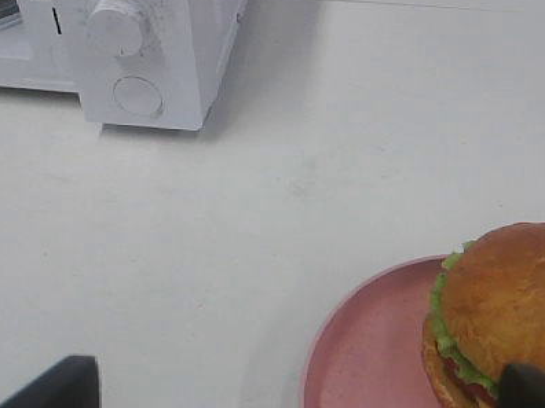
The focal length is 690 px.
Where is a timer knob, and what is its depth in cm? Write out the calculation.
Location: (119, 28)
Edge pixels: (104, 48), (135, 1)
Apparent size = sqrt((135 - 104)^2 + (48 - 1)^2) = 56 px
True size: about 3.8 cm
Distance from the camera = focal length * true size / apparent size = 690 * 3.8 / 56 = 46.8 cm
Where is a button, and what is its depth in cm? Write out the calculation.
Location: (136, 96)
Edge pixels: (116, 85), (160, 107)
Apparent size = sqrt((160 - 116)^2 + (107 - 85)^2) = 49 px
True size: about 3.5 cm
Distance from the camera = focal length * true size / apparent size = 690 * 3.5 / 49 = 49.3 cm
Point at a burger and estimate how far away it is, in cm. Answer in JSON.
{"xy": [538, 294], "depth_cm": 32.0}
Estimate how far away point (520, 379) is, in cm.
11.6
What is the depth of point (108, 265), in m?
0.46
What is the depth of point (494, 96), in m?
0.59
